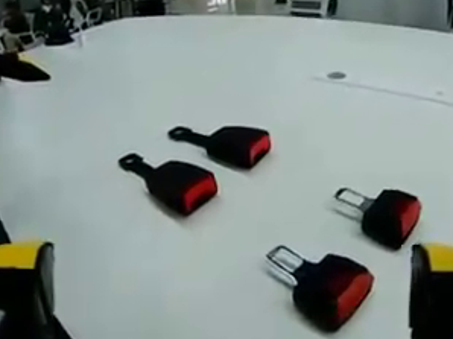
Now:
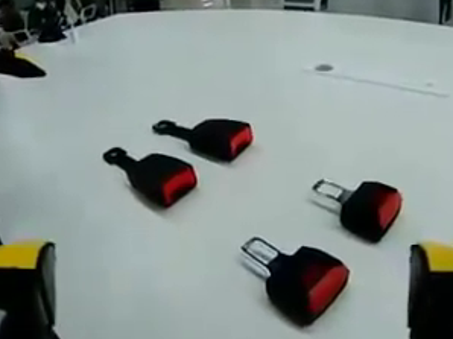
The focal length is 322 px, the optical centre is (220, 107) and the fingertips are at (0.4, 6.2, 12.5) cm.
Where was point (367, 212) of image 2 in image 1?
[388, 219]
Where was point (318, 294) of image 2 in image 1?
[345, 301]
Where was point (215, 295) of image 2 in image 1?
[239, 303]
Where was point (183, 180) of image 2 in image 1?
[204, 188]
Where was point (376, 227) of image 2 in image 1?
[397, 234]
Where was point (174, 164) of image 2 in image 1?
[194, 172]
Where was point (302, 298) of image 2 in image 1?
[329, 305]
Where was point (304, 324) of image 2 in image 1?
[330, 330]
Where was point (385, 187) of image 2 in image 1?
[405, 195]
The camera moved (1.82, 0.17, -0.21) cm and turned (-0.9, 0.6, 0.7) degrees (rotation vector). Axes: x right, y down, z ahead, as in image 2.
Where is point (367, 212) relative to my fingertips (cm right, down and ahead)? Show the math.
In image 1: (388, 219)
Lens distortion: too large to triangulate
Depth ≈ 24.1 cm
Right of the camera ≈ 12.4 cm
Down from the camera ≈ 8.8 cm
Offset = (right, down, depth) - fingertips = (12.4, 8.8, 24.1) - (0.4, 6.2, 12.5) = (12.0, 2.6, 11.6) cm
Would closing now pinch that exact spot? no
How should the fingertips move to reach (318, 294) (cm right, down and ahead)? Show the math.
In image 1: (345, 301)
Lens distortion: too large to triangulate
Depth ≈ 18.5 cm
Right of the camera ≈ 6.7 cm
Down from the camera ≈ 12.7 cm
Offset = (right, down, depth) - fingertips = (6.7, 12.7, 18.5) - (0.4, 6.2, 12.5) = (6.3, 6.5, 6.0) cm
Would closing now pinch that exact spot? no
